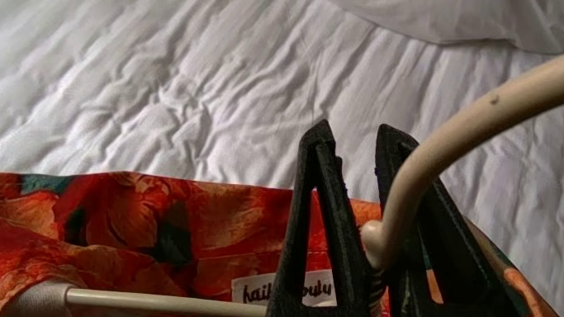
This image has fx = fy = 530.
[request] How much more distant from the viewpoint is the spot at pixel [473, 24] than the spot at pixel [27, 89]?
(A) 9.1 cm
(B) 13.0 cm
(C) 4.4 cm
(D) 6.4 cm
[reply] B
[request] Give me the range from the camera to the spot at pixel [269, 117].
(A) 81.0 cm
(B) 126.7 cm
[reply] A
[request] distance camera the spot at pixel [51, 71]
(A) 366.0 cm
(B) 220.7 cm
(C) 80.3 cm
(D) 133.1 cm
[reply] C
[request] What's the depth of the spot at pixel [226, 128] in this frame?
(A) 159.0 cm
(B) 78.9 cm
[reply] B
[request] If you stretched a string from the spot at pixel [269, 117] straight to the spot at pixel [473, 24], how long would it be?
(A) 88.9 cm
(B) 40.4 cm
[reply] B
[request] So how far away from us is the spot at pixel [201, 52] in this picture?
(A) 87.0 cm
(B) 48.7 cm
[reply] A
